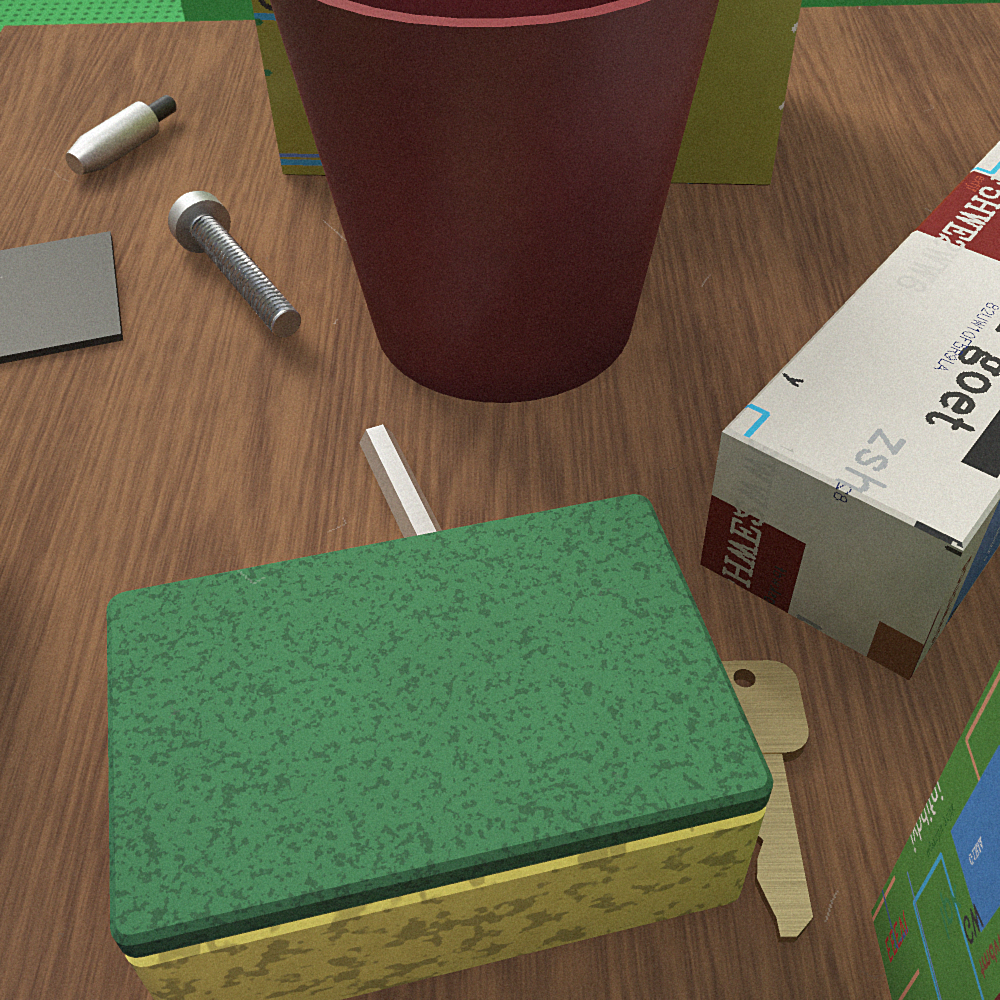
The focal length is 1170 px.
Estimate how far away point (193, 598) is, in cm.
18.4
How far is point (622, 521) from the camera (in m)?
0.193
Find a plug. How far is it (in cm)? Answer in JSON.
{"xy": [118, 135], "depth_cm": 33.6}
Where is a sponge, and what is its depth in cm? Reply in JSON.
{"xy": [420, 758], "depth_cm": 16.4}
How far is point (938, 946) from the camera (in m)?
0.156
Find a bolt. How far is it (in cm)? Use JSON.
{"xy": [212, 238], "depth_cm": 29.6}
